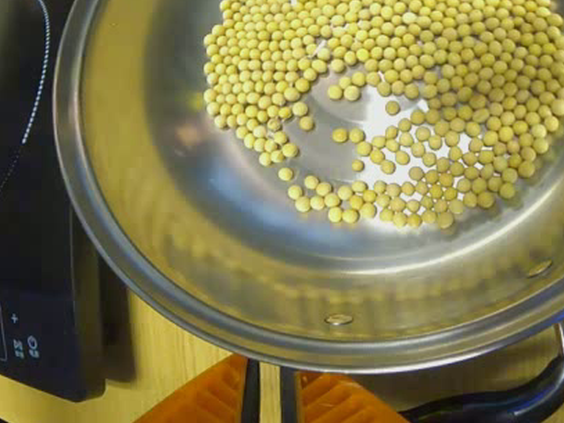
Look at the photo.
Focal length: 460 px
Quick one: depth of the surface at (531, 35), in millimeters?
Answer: It's roughly 151 millimeters from the lens.
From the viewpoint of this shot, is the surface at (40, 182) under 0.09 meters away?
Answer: nope
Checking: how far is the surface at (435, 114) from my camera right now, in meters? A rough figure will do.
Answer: That's 0.17 meters.
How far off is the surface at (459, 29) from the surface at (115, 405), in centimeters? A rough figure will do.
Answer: 31 centimeters
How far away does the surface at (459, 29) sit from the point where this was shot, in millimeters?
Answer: 165 millimeters or so.
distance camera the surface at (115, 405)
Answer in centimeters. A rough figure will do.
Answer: 25 centimeters, roughly.
